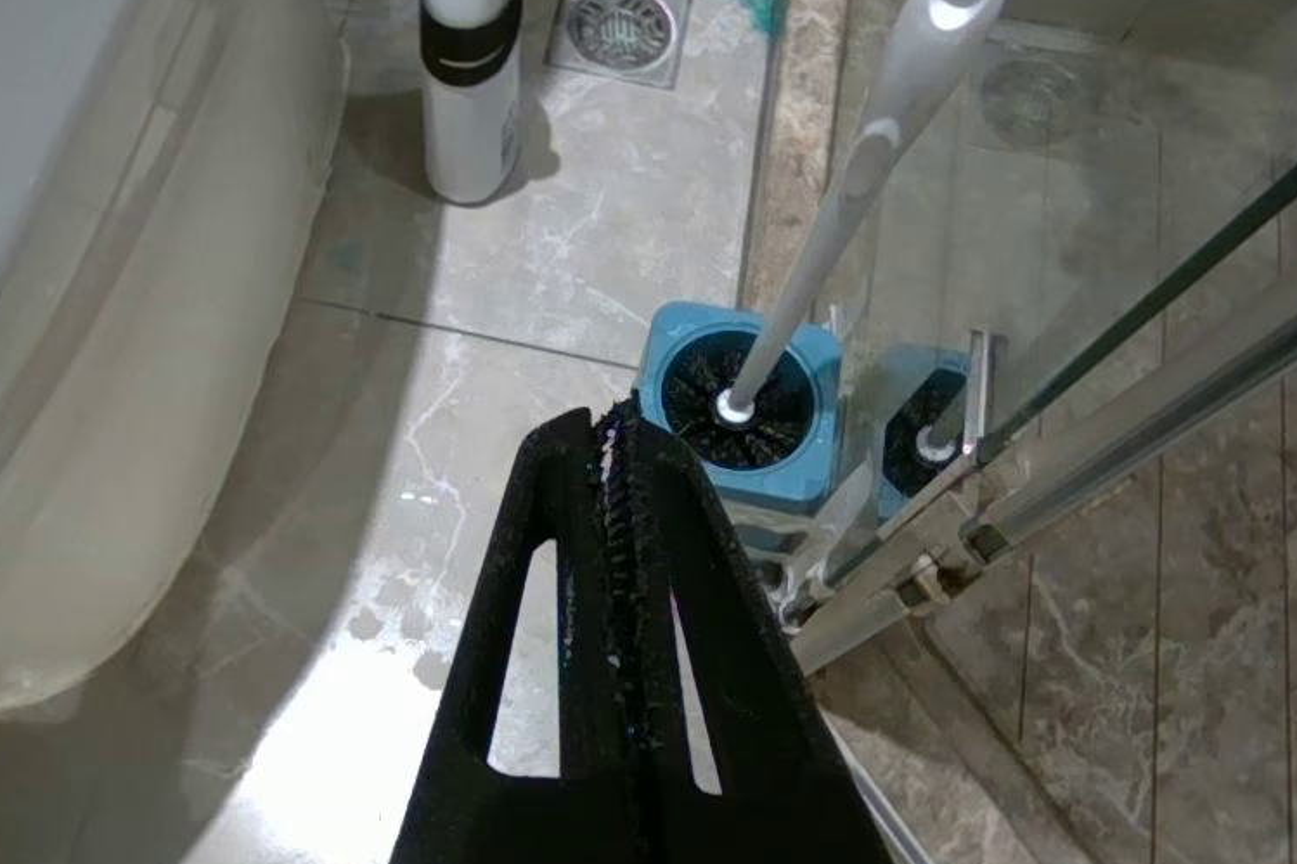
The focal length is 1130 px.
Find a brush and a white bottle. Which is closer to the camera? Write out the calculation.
Brush: pixel (868, 139), depth ≈ 38.0 cm
White bottle: pixel (471, 42), depth ≈ 64.8 cm
Compare the depths: 38.0 < 64.8
Closer to the camera: brush
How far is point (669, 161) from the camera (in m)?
0.822
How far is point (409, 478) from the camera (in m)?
0.734
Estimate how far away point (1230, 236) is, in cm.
26.5
